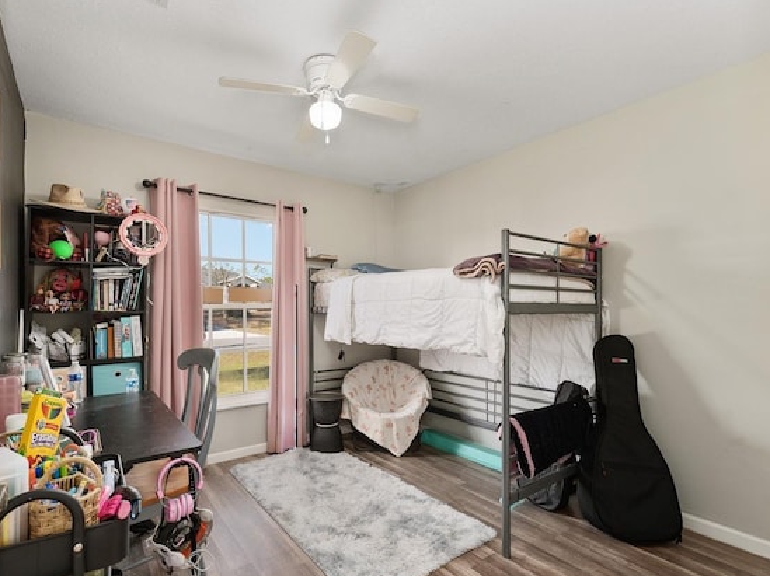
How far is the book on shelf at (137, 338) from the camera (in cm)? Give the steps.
Opposite edges: (135, 315), (138, 356)
True span ~ 27.2 cm
Span in pixels = sqrt((138 - 135)**2 + (356 - 315)**2) = 41 px
Focal length ~ 420 px
Distance from the camera = focal length * true span / span in pixels = 420 * 27.2 / 41 = 278.6 cm
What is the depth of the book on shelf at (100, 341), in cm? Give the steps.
Opposite edges: (100, 323), (100, 359)
True span ~ 23.1 cm
Span in pixels = 359 - 323 = 36 px
Distance from the camera = focal length * true span / span in pixels = 420 * 23.1 / 36 = 269.5 cm
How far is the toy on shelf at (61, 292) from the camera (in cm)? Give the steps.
Opposite edges: (30, 296), (87, 295)
True span ~ 35.1 cm
Span in pixels = sqrt((87 - 30)**2 + (296 - 295)**2) = 57 px
Distance from the camera = focal length * true span / span in pixels = 420 * 35.1 / 57 = 258.6 cm
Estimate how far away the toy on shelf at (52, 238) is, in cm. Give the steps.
Opposite edges: (30, 242), (80, 242)
True span ~ 30.1 cm
Span in pixels = 80 - 30 = 50 px
Distance from the camera = focal length * true span / span in pixels = 420 * 30.1 / 50 = 252.8 cm
